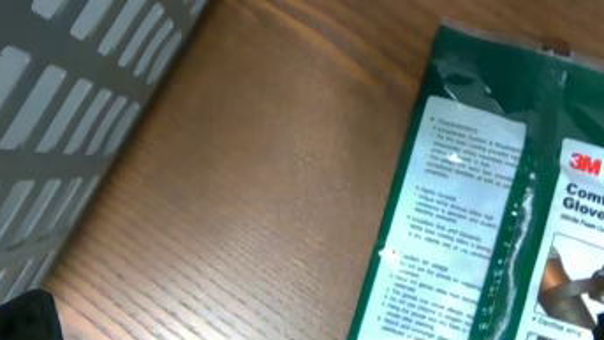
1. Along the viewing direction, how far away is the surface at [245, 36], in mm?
Approximately 303 millimetres.
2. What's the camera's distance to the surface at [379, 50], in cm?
Its depth is about 29.8 centimetres.
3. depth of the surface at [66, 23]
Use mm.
The camera is 151 millimetres from the surface at [66, 23].
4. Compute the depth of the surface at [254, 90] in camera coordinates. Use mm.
About 301 millimetres.
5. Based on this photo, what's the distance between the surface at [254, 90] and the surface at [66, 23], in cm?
Close to 15.5 centimetres.
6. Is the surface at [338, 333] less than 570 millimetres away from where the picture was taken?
Yes
